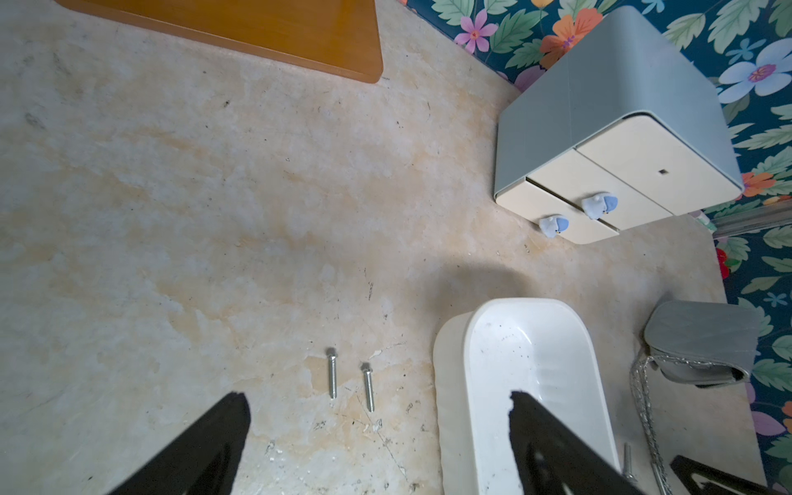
Q1. Gripper pointing at the screw @ (367, 368) with under 45 millimeters of offset from its axis?
A1. No.

